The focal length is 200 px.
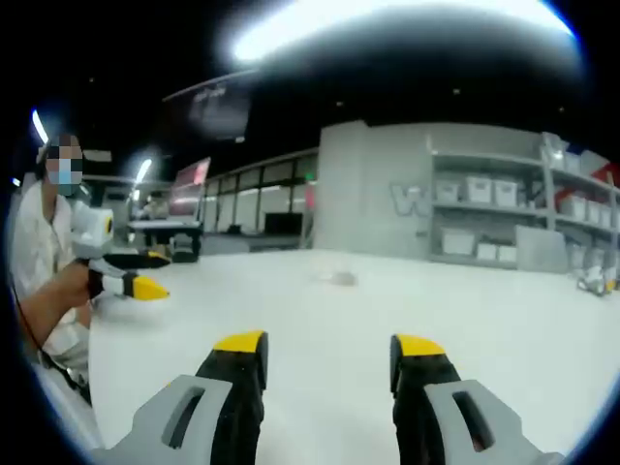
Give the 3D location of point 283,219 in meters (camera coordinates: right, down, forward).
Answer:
(-0.728, -0.373, 3.755)

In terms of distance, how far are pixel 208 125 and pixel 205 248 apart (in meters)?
2.40

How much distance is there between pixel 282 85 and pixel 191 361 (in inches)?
130.22

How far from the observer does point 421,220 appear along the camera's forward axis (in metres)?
2.48

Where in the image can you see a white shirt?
(44,262)

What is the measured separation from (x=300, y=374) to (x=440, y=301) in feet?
1.15

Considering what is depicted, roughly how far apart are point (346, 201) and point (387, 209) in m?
0.68

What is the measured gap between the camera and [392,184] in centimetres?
271.1

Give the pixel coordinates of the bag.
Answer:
(337, 278)

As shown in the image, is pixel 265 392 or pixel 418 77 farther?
pixel 418 77

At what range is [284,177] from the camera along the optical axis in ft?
13.61

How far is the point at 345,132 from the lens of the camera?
3.12 metres

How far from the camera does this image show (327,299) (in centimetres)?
39.2

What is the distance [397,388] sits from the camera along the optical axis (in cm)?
6.0

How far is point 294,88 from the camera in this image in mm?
2435

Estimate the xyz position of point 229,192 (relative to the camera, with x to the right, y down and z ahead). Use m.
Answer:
(-2.440, -1.234, 4.846)

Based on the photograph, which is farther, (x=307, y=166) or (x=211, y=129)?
(x=307, y=166)

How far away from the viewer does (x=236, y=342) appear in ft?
0.29

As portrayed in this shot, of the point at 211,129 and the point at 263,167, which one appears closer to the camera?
the point at 211,129
